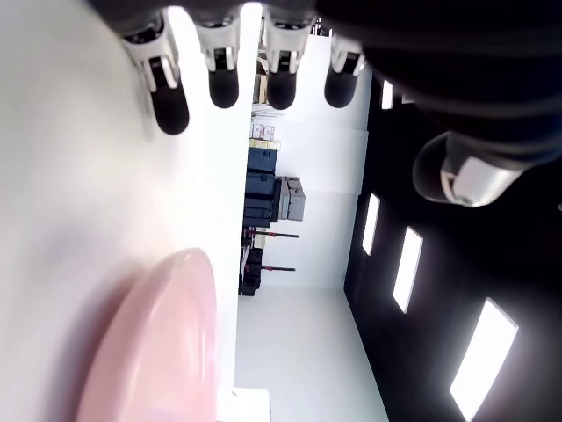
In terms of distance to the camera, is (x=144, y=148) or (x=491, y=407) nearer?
(x=144, y=148)

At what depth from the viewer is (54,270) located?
0.234ft

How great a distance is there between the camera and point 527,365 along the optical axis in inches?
59.39

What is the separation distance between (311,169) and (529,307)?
107.05 inches

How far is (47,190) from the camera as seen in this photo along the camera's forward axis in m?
0.067

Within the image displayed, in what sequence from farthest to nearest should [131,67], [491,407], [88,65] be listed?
[491,407], [131,67], [88,65]

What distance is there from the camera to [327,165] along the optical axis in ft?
12.796

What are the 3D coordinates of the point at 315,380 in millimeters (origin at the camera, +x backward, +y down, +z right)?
(-3001, 1487, 325)

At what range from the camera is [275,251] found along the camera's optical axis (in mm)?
4133

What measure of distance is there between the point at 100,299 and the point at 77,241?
0.078 ft

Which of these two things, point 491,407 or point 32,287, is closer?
point 32,287

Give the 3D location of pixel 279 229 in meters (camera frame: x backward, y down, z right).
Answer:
(-4.060, 0.188, 0.006)

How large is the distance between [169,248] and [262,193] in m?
3.450

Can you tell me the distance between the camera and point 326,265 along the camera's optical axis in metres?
4.199

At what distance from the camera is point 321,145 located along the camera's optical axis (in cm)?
384.5

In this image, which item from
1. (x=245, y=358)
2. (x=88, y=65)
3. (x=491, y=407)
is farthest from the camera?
(x=245, y=358)

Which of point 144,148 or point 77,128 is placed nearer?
point 77,128

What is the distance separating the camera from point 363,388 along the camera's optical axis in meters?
2.959

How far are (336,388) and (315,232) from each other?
1753 millimetres

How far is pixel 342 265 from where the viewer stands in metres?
4.204

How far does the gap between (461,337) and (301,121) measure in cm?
262.3

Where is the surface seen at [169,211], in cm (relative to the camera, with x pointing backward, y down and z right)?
(-17.3, -0.1, -5.3)

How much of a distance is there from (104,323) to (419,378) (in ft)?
9.751
